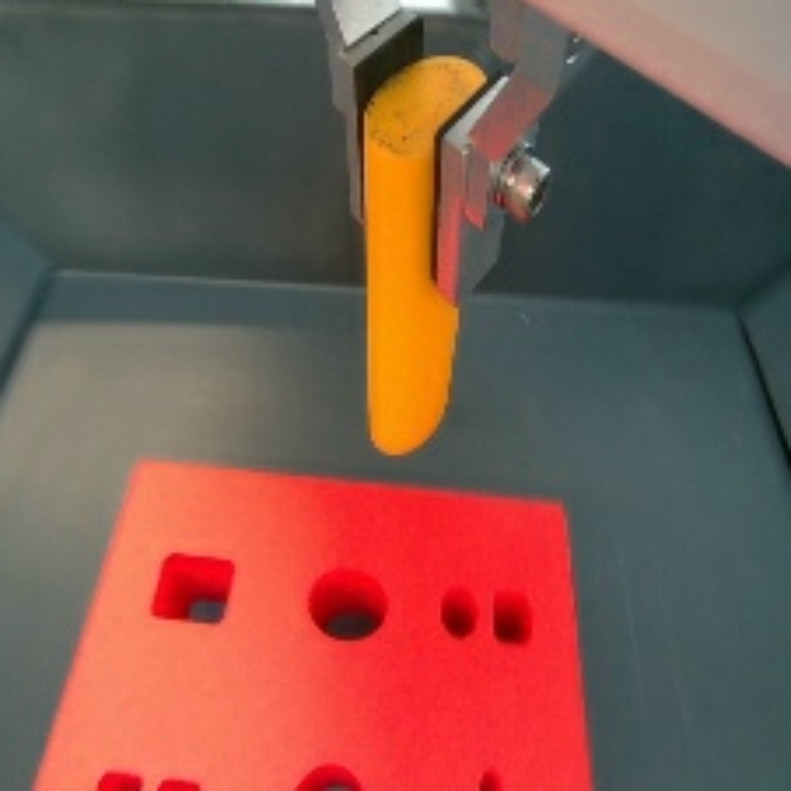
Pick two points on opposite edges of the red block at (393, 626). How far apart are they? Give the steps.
Actual size ≈ 22.7 cm
Edges: (89, 626), (575, 626)
Apparent size = 575 − 89 = 486 px
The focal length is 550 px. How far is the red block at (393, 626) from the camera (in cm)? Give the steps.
Depth = focal length × actual size ÷ apparent size = 550 × 22.7 ÷ 486 = 25.7 cm
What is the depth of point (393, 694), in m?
0.240
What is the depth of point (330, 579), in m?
0.269
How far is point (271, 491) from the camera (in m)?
0.285
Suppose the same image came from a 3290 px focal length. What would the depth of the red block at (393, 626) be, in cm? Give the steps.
Depth = focal length × actual size ÷ apparent size = 3290 × 22.7 ÷ 486 = 153.7 cm
